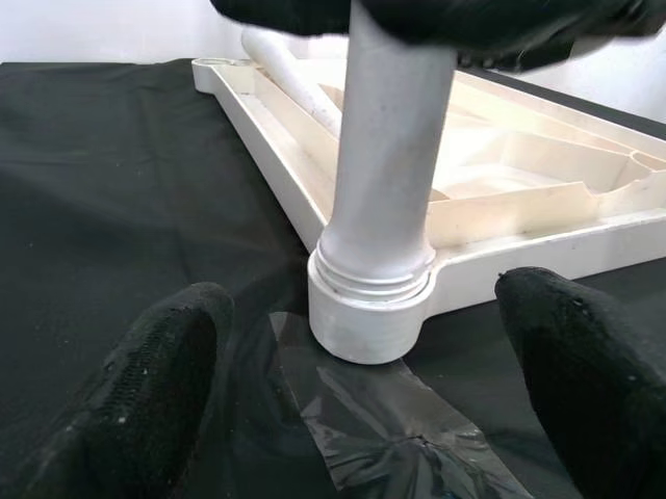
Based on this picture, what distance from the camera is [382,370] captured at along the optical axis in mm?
165

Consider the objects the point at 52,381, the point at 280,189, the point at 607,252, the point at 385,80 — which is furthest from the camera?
the point at 280,189

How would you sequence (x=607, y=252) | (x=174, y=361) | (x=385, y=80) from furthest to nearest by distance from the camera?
1. (x=607, y=252)
2. (x=385, y=80)
3. (x=174, y=361)

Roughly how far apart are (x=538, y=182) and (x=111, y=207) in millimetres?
318

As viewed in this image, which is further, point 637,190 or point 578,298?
point 637,190

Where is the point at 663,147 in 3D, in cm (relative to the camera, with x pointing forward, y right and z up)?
(29.8, 23.6, 7.4)

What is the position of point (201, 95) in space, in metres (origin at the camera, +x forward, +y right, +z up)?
(0.483, -0.154, 0.178)

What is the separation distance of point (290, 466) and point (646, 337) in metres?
0.104

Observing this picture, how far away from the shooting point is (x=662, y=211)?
0.288 m

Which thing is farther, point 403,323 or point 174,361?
point 403,323

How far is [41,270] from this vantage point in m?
0.201

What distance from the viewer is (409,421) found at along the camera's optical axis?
0.476 ft

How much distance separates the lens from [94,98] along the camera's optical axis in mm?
450

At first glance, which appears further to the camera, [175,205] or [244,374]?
[175,205]

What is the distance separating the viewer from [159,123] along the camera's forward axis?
0.398 metres

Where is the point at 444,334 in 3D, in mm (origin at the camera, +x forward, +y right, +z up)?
(184, 48, -37)

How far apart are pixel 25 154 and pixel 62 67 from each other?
0.322 meters

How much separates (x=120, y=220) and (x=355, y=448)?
0.189 meters

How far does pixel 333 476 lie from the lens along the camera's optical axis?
0.127m

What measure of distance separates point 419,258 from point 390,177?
0.116ft

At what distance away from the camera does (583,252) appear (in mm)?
211

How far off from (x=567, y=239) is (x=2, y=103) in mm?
502

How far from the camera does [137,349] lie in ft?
0.222
